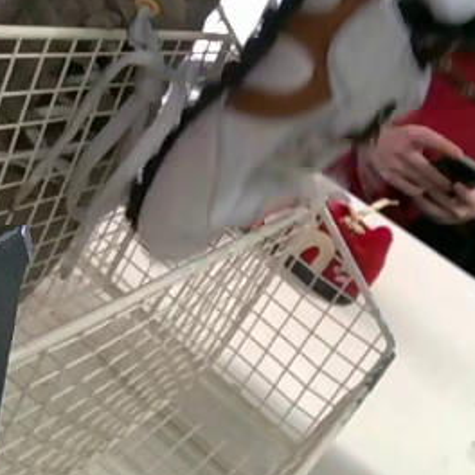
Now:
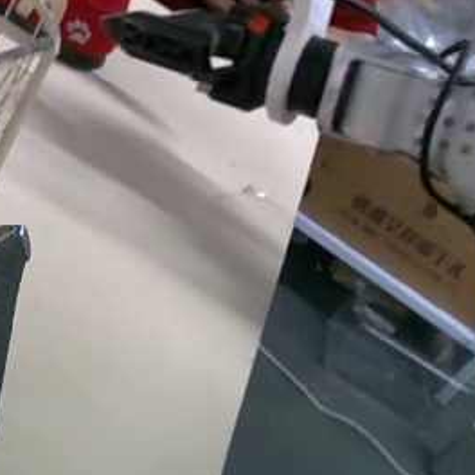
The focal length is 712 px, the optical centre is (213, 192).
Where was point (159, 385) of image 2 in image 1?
out of view
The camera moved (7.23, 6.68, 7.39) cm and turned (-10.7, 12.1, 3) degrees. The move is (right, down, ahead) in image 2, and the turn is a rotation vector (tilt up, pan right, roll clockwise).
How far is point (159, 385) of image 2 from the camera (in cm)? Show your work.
In image 1: out of view, so can't triangulate
Depth by eye ≈ 29.0 cm
